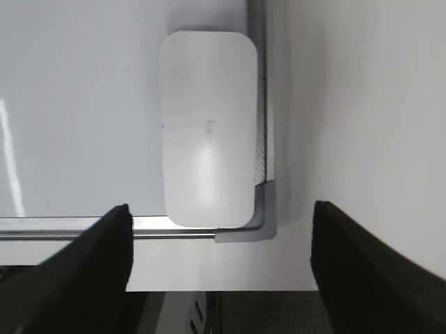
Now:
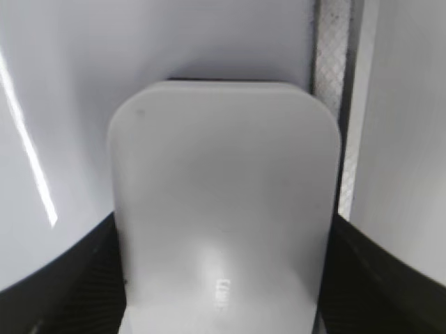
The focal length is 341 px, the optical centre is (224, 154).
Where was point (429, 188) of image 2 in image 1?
[332, 118]
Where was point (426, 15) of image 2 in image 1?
[314, 15]
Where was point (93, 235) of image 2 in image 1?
on the gripper
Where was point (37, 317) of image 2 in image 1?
on the gripper
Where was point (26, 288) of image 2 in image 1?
on the gripper
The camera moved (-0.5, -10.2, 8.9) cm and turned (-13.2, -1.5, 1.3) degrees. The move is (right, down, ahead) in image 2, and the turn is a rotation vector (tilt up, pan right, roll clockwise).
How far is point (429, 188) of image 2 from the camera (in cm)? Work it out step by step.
Match in image 1: (332, 118)
Lens distortion: small
With the camera's turn undone = (332, 118) rotated by (13.2, 1.5, -1.3) degrees = (346, 32)
Shift in y = 32 - 188 = -156 px
Pixels from centre = 32 - 154 = -122 px
Depth = (focal length * move down - pixels from centre * move ahead) / shift = (341 * (-10.2) - (-122) * 8.9) / (-156) = (-3478.2 - (-1085.8)) / (-156) = -2392.4 / (-156) = 15.3 cm
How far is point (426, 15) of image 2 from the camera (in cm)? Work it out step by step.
Match in image 1: (314, 15)
Lens distortion: small
With the camera's turn undone = (314, 15) rotated by (13.2, 1.5, -1.3) degrees = (332, -92)
Shift in y = -92 - 15 = -107 px
Pixels from centre = -92 - 154 = -246 px
Depth = (focal length * move down - pixels from centre * move ahead) / shift = (341 * (-10.2) - (-246) * 8.9) / (-107) = (-3478.2 - (-2189.4)) / (-107) = -1288.8 / (-107) = 12.0 cm
